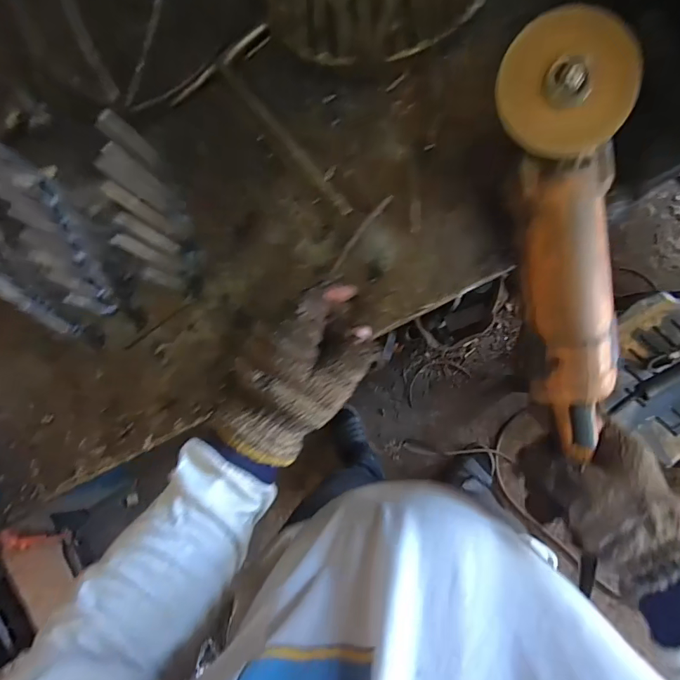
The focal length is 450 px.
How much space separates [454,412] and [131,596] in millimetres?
1070

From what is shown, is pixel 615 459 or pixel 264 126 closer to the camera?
pixel 615 459

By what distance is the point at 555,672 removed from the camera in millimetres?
208

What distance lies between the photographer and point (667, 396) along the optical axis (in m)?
0.790

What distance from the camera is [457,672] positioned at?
0.205m

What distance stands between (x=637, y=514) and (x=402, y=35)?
44.3 centimetres

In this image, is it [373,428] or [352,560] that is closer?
[352,560]

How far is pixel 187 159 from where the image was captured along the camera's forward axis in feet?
1.596

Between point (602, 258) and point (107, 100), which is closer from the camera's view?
point (602, 258)

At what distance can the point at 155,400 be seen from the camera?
45.4 centimetres

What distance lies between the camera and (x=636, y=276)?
3.931ft

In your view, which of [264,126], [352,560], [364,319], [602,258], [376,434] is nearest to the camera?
[352,560]

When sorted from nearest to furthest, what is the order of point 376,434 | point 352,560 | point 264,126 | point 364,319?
1. point 352,560
2. point 364,319
3. point 264,126
4. point 376,434

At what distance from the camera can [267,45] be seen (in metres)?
0.492

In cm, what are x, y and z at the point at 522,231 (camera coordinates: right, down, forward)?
(13.6, -8.0, 33.5)

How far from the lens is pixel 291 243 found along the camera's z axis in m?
0.460

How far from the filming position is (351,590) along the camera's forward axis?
0.262m

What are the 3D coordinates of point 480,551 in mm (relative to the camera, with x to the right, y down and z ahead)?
(95, 143, 294)

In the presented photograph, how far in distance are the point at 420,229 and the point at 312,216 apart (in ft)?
0.354

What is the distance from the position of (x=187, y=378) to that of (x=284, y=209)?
19.6 cm

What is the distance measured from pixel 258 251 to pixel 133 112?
0.186 metres

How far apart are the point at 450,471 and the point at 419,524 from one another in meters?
1.009

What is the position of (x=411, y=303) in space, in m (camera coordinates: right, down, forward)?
(0.068, -0.034, 0.428)
